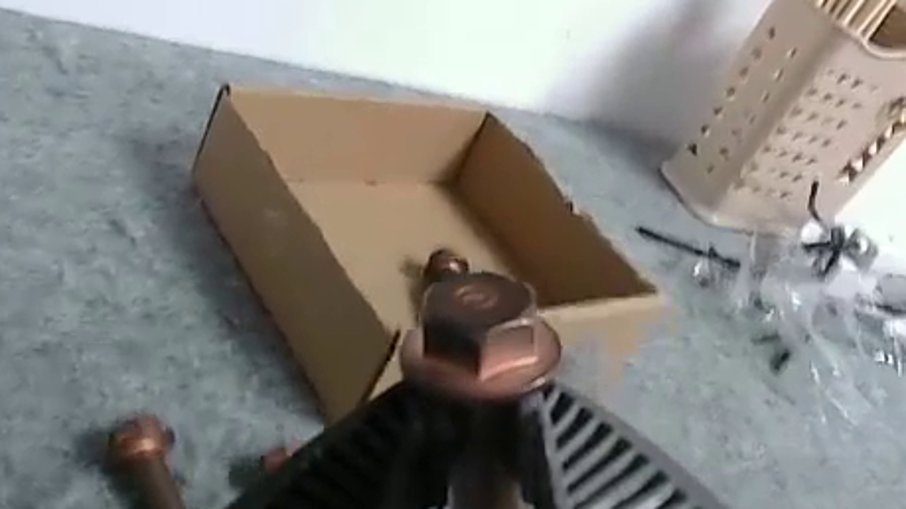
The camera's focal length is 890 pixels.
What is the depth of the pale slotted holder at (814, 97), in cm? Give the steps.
Actual span ≈ 15.3 cm
Edge pixels: (739, 226), (863, 40)
Apparent span = sqrt((863 - 739)^2 + (226 - 40)^2) = 224 px
Depth = focal length * actual span / apparent span = 890 * 15.3 / 224 = 60.8 cm
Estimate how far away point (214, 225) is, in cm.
37.1
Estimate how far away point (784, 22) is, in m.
0.59
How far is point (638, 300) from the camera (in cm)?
38.4
